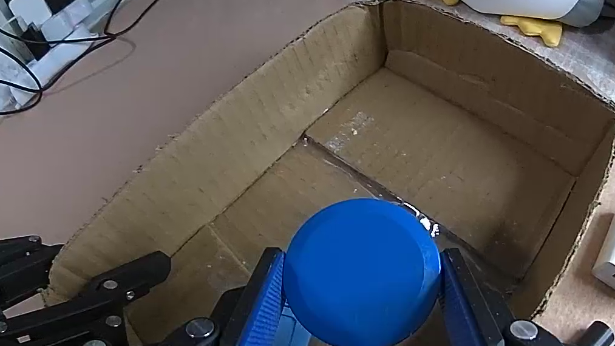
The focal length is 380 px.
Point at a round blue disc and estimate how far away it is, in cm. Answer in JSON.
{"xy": [360, 265], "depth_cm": 10.2}
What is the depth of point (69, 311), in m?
0.112
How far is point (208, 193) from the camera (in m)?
0.199
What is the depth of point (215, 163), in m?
0.194
